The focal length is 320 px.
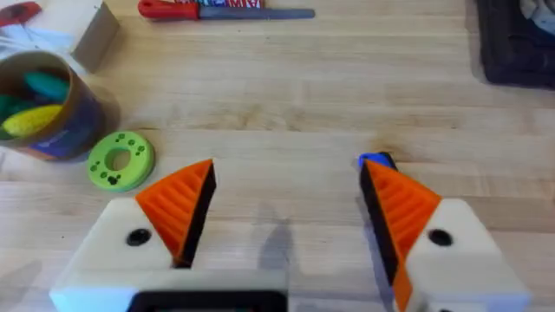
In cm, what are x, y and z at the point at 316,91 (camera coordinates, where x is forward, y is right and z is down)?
(49.9, 5.6, -9.5)

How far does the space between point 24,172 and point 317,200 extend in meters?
0.433

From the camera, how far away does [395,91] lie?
1.616 feet

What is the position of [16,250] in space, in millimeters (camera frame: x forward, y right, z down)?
(424, -355, 134)

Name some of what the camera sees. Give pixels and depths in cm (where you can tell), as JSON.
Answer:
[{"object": "green ring disc", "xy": [121, 159]}, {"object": "bucket", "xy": [74, 109], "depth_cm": 40.9}]

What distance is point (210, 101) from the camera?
501 mm

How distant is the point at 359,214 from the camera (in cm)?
42.3

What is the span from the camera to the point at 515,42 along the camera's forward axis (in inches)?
17.54

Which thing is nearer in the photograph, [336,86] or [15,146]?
[15,146]

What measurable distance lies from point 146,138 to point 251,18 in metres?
0.278

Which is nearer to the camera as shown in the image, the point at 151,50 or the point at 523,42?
the point at 523,42

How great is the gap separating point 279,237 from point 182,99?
10.45 inches

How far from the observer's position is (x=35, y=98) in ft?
1.469

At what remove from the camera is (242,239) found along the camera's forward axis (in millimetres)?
416

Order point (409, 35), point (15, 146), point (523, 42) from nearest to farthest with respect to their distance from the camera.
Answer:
point (15, 146)
point (523, 42)
point (409, 35)

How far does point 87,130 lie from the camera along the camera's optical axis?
1.470 ft

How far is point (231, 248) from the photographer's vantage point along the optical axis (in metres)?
0.413

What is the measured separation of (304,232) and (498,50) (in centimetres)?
38.0
